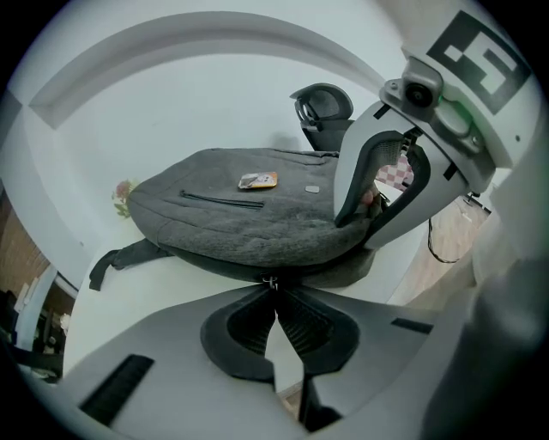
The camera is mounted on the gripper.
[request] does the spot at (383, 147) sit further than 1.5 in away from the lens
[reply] yes
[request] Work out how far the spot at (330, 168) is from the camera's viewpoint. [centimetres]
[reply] 23.8
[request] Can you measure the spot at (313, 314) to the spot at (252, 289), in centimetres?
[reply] 4.6
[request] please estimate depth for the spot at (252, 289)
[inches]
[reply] 3.4
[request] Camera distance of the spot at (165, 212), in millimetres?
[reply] 148
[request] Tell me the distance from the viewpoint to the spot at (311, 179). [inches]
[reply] 8.8
